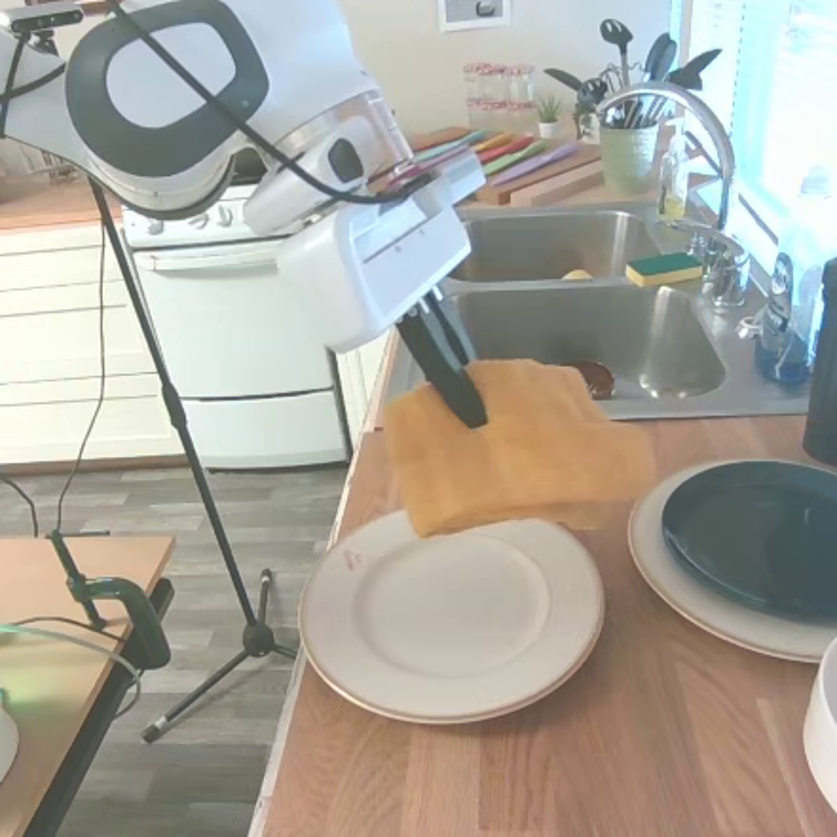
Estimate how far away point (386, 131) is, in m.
0.451
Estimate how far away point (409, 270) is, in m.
0.473
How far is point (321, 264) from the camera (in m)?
0.412
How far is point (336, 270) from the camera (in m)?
0.409
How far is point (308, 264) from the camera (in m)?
0.416
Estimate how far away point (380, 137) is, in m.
0.447
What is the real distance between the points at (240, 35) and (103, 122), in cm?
8.9
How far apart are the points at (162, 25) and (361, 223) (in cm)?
14.5
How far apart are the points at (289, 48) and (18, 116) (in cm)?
20.2
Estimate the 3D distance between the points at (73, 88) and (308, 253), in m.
0.152
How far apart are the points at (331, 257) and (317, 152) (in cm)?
6.7
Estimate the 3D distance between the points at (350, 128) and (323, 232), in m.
0.072
